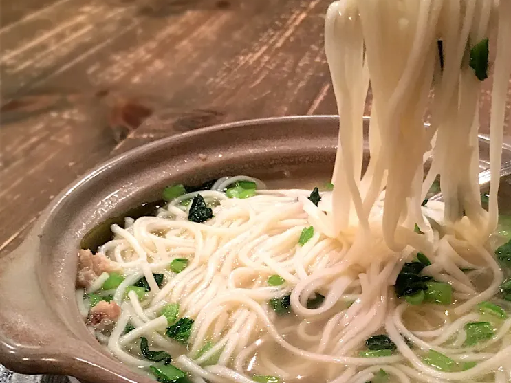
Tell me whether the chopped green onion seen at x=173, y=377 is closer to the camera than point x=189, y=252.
Yes
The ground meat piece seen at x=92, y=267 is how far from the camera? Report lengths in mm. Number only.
312
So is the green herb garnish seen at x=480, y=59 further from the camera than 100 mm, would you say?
Yes
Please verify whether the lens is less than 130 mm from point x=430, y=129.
No
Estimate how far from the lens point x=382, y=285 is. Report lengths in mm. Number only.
303
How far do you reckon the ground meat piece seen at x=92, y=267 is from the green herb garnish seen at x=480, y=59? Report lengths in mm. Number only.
140
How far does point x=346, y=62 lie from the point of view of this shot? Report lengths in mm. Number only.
295
